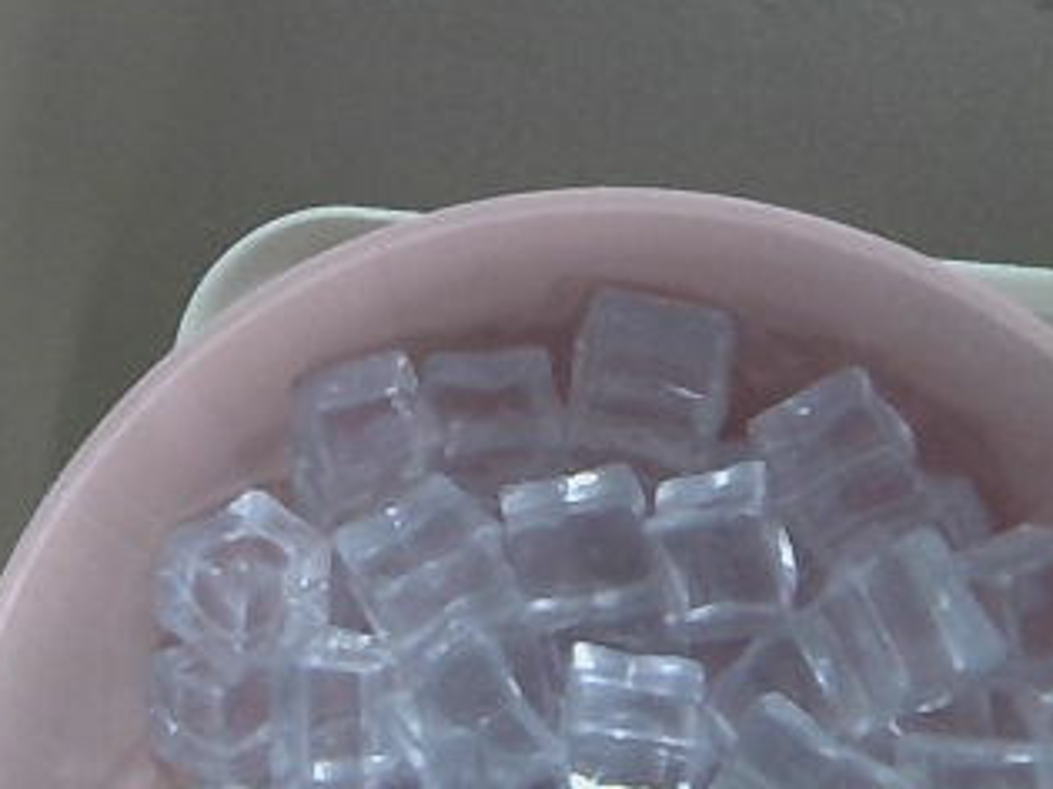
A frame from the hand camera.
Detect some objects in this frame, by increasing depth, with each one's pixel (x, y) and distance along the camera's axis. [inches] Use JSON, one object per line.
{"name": "clear plastic ice cube", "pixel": [907, 623], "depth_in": 9.5}
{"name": "clear plastic ice cube", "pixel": [733, 570], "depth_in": 10.0}
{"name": "clear plastic ice cube", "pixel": [579, 549], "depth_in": 10.3}
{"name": "clear plastic ice cube", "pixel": [650, 372], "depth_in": 10.3}
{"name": "clear plastic ice cube", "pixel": [419, 559], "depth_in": 10.4}
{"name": "clear plastic ice cube", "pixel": [212, 727], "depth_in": 10.6}
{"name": "clear plastic ice cube", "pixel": [245, 586], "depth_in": 10.6}
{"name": "clear plastic ice cube", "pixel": [362, 429], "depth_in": 10.7}
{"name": "clear plastic ice cube", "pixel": [499, 416], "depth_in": 10.7}

